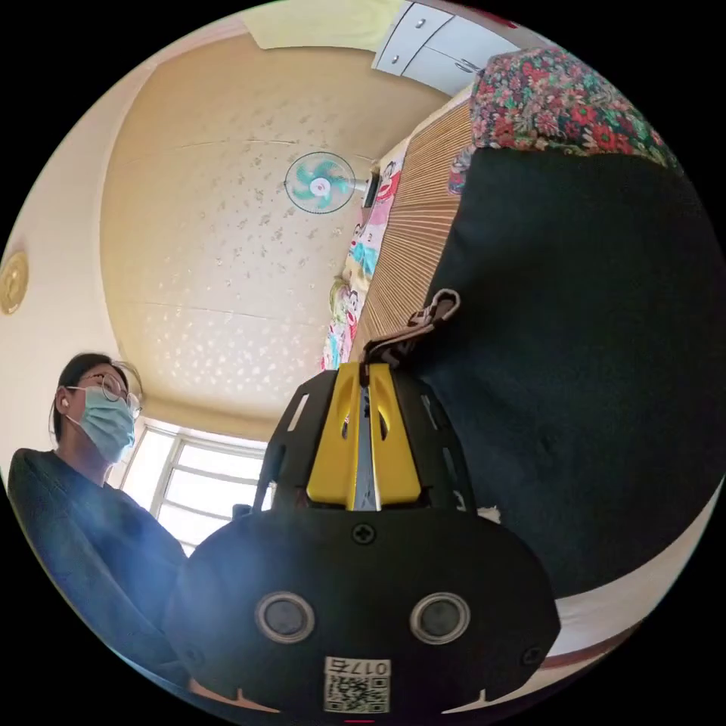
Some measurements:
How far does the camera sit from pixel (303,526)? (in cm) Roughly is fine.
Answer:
About 5 centimeters
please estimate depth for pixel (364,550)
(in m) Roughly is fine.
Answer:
About 0.04 meters
